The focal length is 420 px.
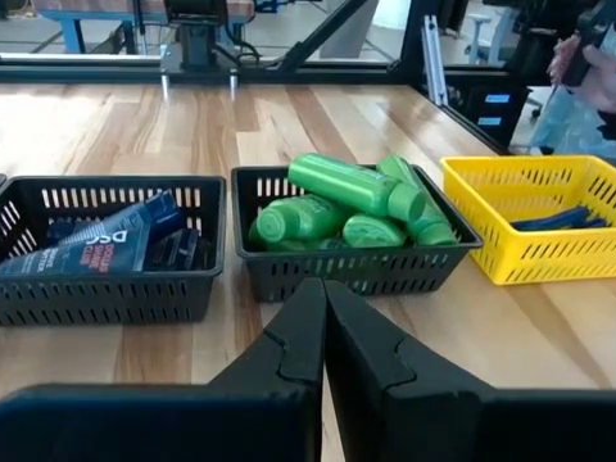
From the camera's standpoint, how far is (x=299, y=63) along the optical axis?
712mm

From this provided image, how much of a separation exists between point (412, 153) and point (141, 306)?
0.385 meters

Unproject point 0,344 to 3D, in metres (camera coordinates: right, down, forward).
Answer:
(-0.188, 0.069, 0.241)

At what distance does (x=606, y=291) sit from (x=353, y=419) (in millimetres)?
337

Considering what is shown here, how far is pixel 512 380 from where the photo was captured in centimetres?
25.6

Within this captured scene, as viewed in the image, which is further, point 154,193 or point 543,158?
point 543,158

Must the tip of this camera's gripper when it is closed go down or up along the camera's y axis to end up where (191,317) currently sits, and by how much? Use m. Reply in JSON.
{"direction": "down", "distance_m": 0.035}

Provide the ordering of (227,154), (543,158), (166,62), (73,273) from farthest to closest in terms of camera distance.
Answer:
1. (166,62)
2. (227,154)
3. (543,158)
4. (73,273)

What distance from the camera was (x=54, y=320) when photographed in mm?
245

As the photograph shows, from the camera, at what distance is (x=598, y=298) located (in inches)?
12.75

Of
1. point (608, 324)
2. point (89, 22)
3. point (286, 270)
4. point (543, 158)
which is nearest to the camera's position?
point (286, 270)

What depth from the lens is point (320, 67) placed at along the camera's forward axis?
745mm

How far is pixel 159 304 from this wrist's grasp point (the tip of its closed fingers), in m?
0.169

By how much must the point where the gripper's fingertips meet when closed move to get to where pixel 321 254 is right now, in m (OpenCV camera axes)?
(0.004, -0.006, 0.146)

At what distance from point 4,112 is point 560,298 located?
2.189ft

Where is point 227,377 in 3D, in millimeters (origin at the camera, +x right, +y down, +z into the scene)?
(-12, 22, 60)

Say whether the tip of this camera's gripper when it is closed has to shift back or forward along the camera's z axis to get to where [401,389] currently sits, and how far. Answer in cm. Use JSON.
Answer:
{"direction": "back", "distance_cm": 5.2}

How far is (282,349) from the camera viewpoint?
0.069m

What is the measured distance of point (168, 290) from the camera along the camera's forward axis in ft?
0.777

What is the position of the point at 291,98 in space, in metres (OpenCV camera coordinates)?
(-0.027, -0.211, 0.664)

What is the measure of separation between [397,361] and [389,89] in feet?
2.421

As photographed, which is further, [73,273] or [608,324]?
[608,324]

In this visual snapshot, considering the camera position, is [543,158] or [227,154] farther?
[227,154]

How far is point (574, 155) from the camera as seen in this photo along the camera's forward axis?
39.6 cm

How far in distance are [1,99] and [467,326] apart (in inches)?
26.33

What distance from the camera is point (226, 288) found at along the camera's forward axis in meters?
0.298

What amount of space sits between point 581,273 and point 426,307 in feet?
0.443
